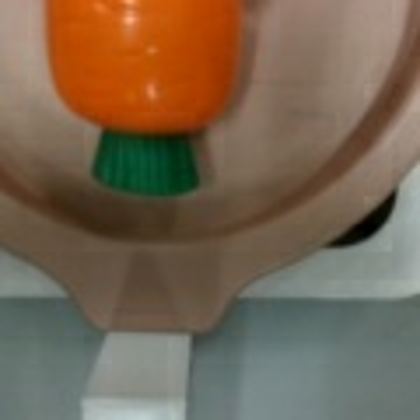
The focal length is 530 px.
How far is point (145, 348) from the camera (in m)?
0.116
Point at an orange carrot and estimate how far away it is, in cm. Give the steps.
Location: (145, 61)
Edge pixels: (64, 98), (225, 98)
Size in the image = 225 − 64 = 161 px
True size ≈ 2.8 cm
Distance = focal length × true size ÷ size in the image = 530 × 2.8 ÷ 161 = 9.2 cm
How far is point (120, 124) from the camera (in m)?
0.093
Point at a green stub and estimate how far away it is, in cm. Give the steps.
Location: (145, 162)
Edge pixels: (96, 161), (194, 168)
Size in the image = √((194 − 96)² + (168 − 161)²) = 98 px
True size ≈ 1.9 cm
Distance = focal length × true size ÷ size in the image = 530 × 1.9 ÷ 98 = 10.3 cm
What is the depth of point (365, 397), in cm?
18.5
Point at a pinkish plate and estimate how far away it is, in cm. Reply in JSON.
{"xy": [306, 176], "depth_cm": 12.1}
